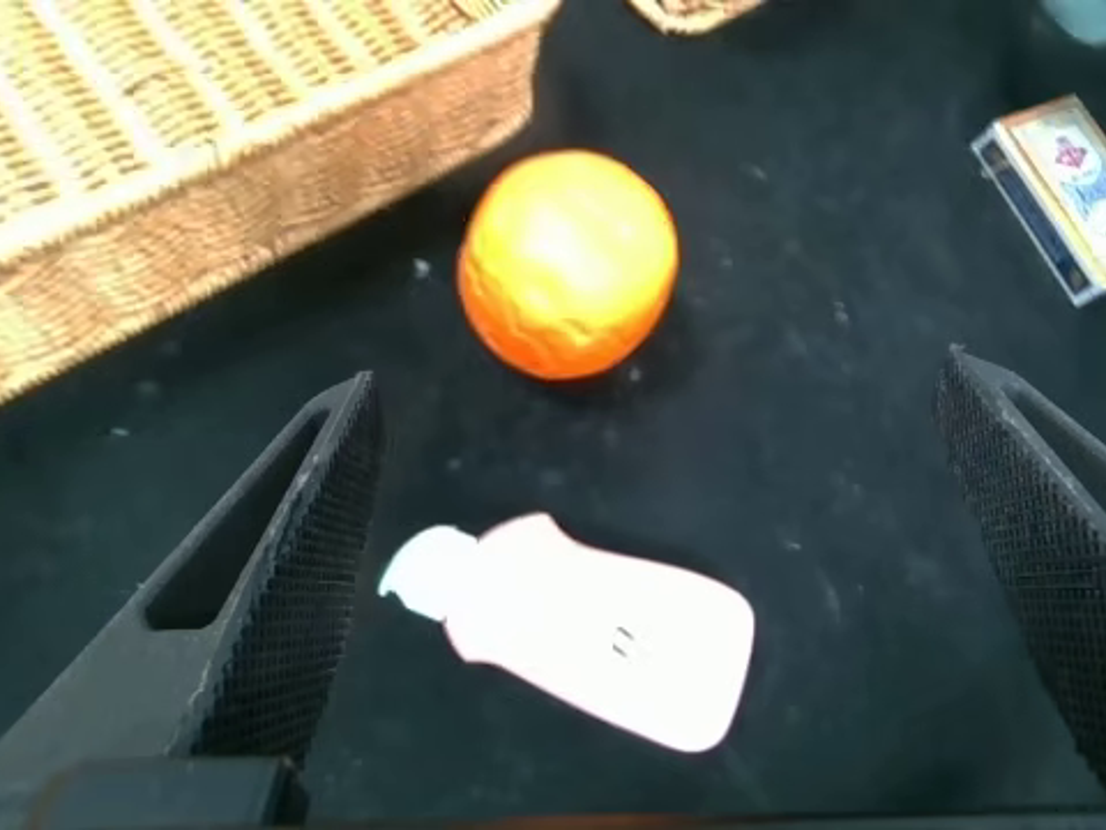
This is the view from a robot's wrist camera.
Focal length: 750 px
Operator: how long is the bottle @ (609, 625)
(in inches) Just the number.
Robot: 5
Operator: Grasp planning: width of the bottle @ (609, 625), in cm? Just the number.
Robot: 5
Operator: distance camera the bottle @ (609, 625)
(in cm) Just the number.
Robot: 23
